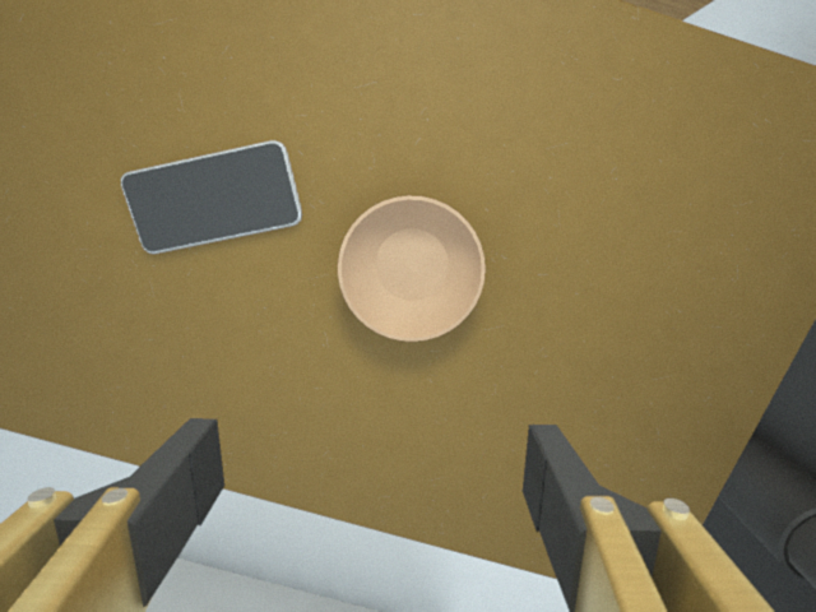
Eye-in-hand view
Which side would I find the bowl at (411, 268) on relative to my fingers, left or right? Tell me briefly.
Right, that's it.
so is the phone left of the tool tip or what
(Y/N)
Y
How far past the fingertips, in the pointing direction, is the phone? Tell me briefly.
It's 30.0 cm.
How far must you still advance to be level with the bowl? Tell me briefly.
About 29.9 cm.
